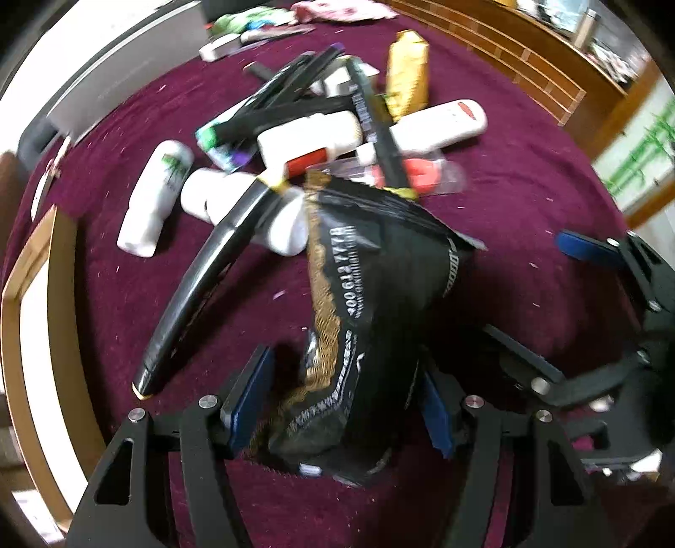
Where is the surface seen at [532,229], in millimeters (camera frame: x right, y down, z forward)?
(139, -39, 144)

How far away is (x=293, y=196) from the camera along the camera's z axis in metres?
0.115

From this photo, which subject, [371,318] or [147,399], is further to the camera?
[147,399]

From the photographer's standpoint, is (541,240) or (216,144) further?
(541,240)

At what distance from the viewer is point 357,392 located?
0.247 ft

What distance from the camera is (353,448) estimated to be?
78 mm

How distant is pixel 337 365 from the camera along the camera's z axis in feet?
0.247

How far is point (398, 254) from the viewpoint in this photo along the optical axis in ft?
0.243

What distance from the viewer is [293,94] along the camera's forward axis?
126 mm

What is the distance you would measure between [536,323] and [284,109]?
0.655 ft

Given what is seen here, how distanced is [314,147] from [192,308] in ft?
0.334

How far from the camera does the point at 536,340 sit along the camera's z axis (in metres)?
0.124

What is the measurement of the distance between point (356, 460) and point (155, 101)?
412 millimetres

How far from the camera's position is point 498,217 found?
14.6 cm

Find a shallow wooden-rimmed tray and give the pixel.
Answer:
(25, 295)

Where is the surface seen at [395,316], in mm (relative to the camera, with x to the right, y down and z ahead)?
(17, 10, 75)

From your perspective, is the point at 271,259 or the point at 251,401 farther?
the point at 271,259

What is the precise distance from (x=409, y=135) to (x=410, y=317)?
0.096 metres
